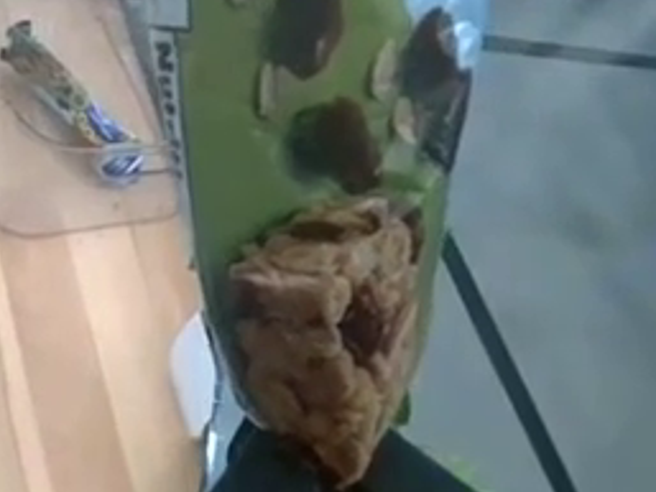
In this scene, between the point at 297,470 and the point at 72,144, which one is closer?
the point at 297,470

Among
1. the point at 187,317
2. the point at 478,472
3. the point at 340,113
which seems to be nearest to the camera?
the point at 340,113

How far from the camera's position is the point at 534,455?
1912mm

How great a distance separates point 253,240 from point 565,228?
8.172 ft

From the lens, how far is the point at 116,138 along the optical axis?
578 mm

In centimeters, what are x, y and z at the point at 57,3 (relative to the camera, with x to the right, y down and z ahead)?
(-21.2, -18.9, 63.8)

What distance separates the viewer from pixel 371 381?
8.4 cm

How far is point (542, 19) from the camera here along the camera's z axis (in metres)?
3.151

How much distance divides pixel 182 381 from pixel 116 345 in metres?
0.050

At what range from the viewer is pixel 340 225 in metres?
0.082

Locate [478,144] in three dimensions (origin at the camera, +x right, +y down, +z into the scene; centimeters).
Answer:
(42.1, -28.9, 247.6)

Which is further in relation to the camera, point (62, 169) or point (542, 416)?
point (542, 416)

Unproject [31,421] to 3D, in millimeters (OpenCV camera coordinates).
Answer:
(-170, 101, 451)

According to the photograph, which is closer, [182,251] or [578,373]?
[182,251]

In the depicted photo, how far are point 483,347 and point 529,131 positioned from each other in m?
0.919

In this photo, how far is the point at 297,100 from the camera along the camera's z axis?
0.078 meters

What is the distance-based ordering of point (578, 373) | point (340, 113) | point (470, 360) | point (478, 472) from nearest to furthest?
point (340, 113), point (478, 472), point (470, 360), point (578, 373)

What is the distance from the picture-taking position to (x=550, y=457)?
1934 millimetres

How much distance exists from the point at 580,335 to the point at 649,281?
1.490 feet

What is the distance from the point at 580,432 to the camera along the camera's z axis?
6.687ft

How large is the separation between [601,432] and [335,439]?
2.146 metres

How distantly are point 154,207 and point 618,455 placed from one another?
5.850 feet

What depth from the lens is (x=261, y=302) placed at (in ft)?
0.269
